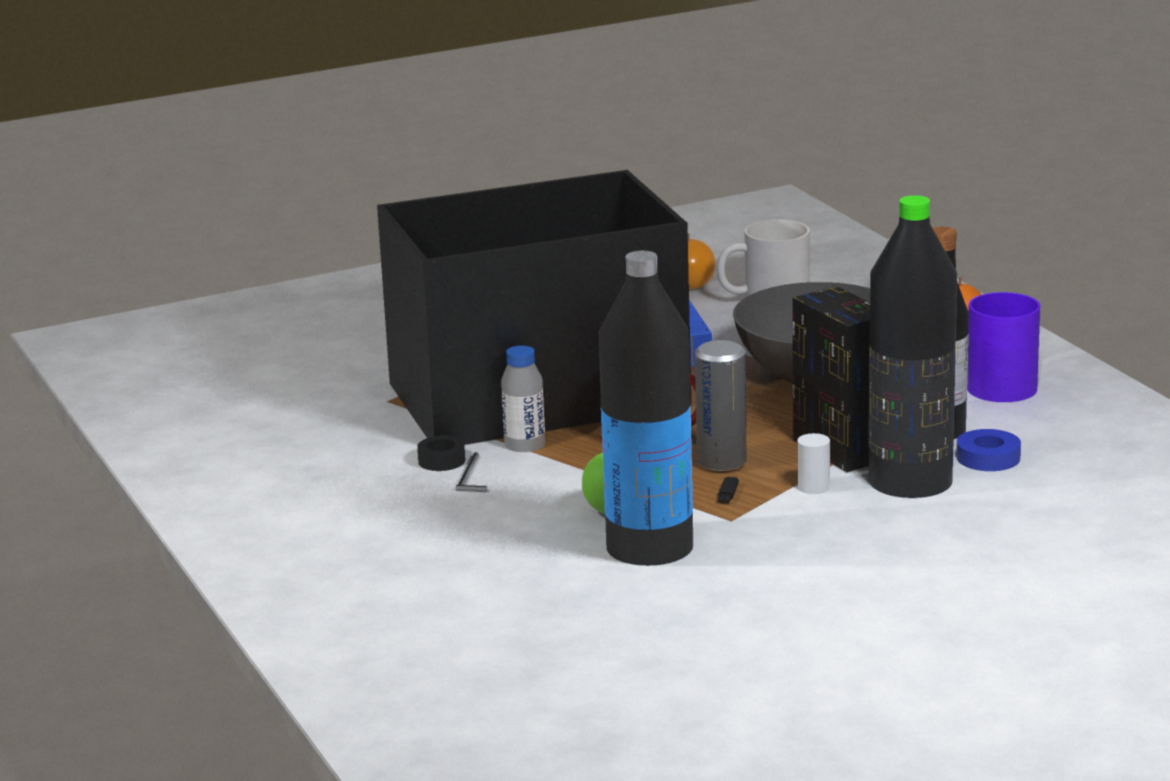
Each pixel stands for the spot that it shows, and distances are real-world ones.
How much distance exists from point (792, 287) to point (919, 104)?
401.1cm

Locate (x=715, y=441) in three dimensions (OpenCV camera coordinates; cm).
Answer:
(13.8, 5.4, 278.0)

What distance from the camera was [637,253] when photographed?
252.9 centimetres

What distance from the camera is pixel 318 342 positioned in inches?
125.19

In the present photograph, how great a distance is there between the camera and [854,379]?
2.747 m

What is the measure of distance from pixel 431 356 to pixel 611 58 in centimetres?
477.9

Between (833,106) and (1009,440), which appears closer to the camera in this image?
(1009,440)

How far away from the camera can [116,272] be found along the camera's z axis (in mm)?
6039

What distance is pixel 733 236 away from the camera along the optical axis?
3.471 metres

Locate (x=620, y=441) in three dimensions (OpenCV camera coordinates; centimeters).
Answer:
(3.4, 4.9, 256.1)

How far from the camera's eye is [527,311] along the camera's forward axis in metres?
2.852

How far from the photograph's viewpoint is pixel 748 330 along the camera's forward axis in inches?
116.91

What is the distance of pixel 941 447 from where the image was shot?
2.711 m

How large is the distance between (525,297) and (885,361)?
41.3 centimetres

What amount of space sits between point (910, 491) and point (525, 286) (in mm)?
472

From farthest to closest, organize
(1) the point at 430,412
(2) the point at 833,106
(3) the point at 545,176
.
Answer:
(2) the point at 833,106
(3) the point at 545,176
(1) the point at 430,412

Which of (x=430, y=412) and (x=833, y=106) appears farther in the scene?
(x=833, y=106)
